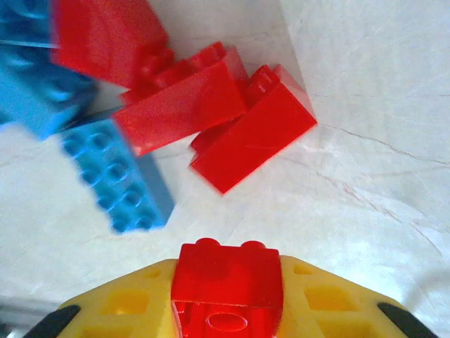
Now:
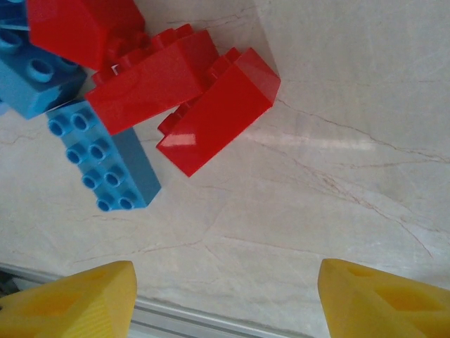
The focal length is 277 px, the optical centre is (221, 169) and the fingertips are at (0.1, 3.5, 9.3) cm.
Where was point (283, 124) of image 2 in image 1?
[307, 138]
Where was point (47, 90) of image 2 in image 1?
[65, 109]
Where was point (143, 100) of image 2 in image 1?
[180, 119]
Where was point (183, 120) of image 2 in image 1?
[223, 138]
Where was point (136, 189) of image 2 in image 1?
[157, 208]
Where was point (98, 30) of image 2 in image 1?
[133, 47]
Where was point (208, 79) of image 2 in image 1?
[251, 98]
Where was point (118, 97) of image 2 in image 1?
[152, 116]
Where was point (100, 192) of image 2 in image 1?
[116, 213]
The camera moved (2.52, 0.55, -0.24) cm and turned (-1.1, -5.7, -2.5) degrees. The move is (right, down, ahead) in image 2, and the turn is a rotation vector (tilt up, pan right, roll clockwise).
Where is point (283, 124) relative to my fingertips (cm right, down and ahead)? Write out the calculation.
In image 1: (307, 138)
Lens distortion: small
Corrected for the turn = (307, 138) rotated by (1.1, 5.7, 2.5) degrees = (340, 136)
Disparity in x = 340 - 283 = 57 px
Pixels from centre = 340 - 221 = 119 px
Depth = (focal length × move right - pixels from centre × move ahead) / disparity = (277 × 2.52 - 119 × (-0.24)) / 57 = (698.04 - (-28.56)) / 57 = 726.6 / 57 = 12.7 cm
Right of the camera = (x - centre x) × depth / focal length = (283 - 221) × 12.7 / 277 = 2.8 cm
Down from the camera = (y - centre y) × depth / focal length = (124 - 169) × 12.7 / 277 = -2.1 cm
Offset = (right, down, depth) - fingertips = (2.8, -2.1, 12.7) - (0.1, 3.5, 9.3) = (2.7, -5.6, 3.4) cm
Would closing now pinch that exact spot? no
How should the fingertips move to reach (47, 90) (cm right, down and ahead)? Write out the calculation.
In image 1: (65, 109)
Lens distortion: small
Corrected for the turn = (65, 109) rotated by (1.1, 5.7, 2.5) degrees = (102, 101)
Disparity in x = 102 - 47 = 55 px
Pixels from centre = 102 - 221 = -119 px
Depth = (focal length × move right - pixels from centre × move ahead) / disparity = (277 × 2.52 - (-119) × (-0.24)) / 55 = (698.04 - 28.56) / 55 = 669.48 / 55 = 12.2 cm
Right of the camera = (x - centre x) × depth / focal length = (47 - 221) × 12.2 / 277 = -7.7 cm
Down from the camera = (y - centre y) × depth / focal length = (90 - 169) × 12.2 / 277 = -3.5 cm
Offset = (right, down, depth) - fingertips = (-7.7, -3.5, 12.2) - (0.1, 3.5, 9.3) = (-7.8, -7.0, 2.9) cm
Would closing now pinch that exact spot? no
